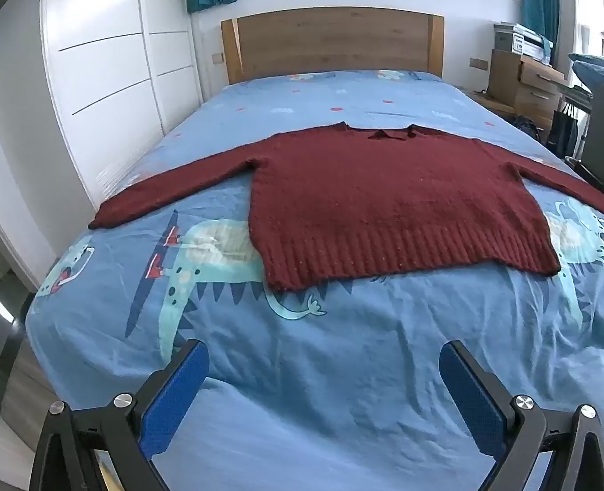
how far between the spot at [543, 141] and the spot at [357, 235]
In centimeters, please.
around 185.7 centimeters

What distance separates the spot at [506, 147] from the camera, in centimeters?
around 51.7 centimeters

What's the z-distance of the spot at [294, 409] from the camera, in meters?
around 0.204 meters

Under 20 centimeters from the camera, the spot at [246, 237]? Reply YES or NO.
NO

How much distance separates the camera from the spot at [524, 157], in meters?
around 0.443 meters

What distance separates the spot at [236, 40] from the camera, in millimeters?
around 1583 millimeters

